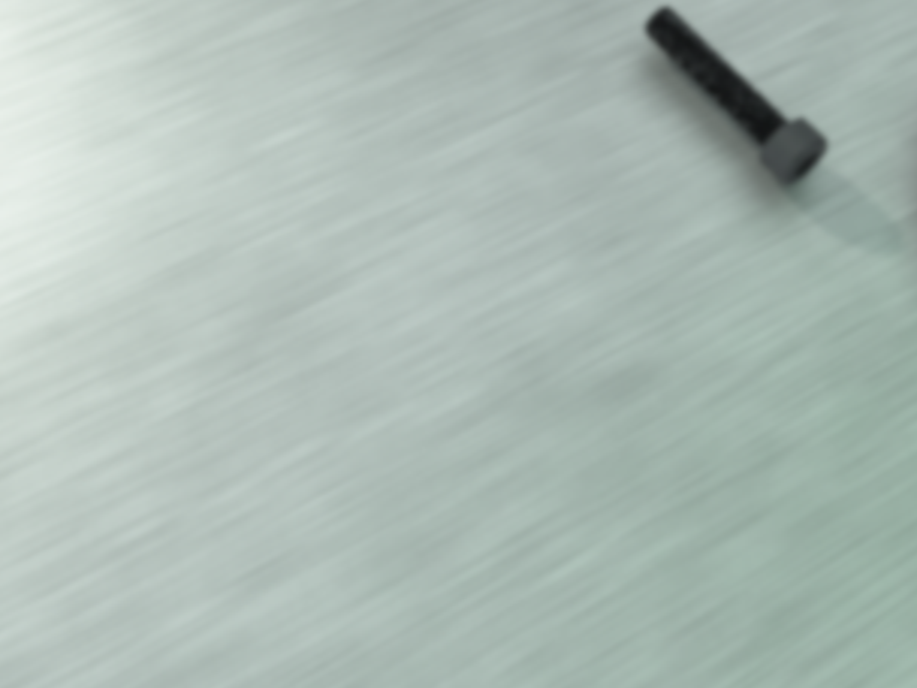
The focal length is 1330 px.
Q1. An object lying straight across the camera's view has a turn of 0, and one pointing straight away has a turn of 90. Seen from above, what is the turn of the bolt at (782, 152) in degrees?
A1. 54

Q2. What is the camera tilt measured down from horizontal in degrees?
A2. 62

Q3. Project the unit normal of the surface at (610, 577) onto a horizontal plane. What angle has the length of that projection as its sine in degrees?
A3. 0

